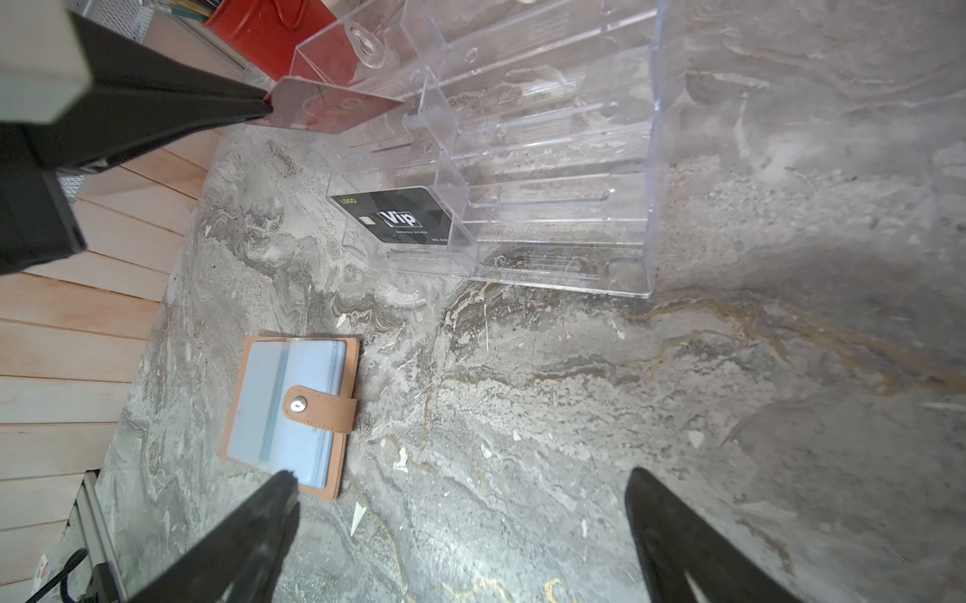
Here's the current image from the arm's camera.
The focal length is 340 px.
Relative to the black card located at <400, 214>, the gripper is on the right.
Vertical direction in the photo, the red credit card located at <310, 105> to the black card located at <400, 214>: down.
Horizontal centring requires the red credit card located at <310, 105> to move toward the right.
